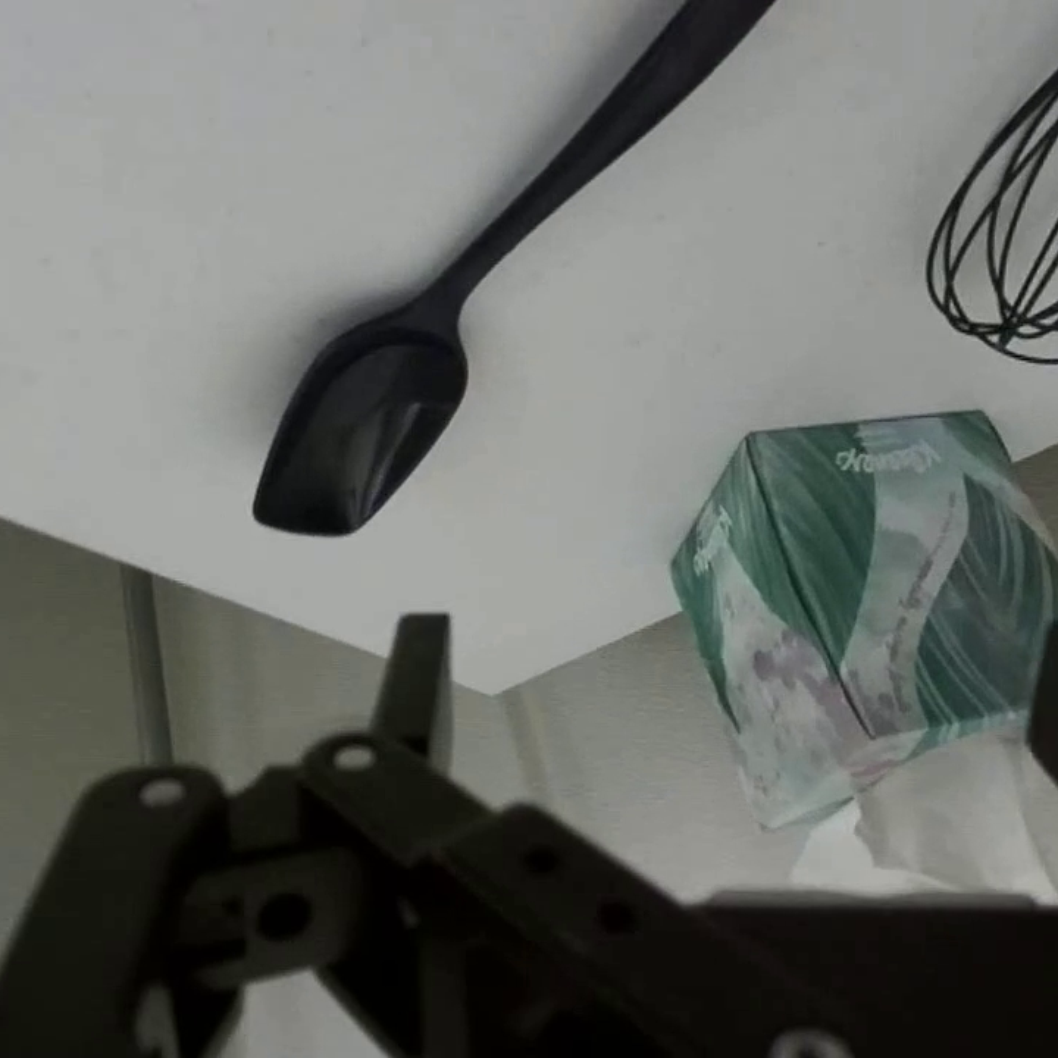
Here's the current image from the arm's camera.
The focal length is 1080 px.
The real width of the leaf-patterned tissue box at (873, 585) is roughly 14.9 centimetres.
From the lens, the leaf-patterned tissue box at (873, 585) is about 40.1 centimetres away.
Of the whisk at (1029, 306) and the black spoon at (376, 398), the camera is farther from the whisk.
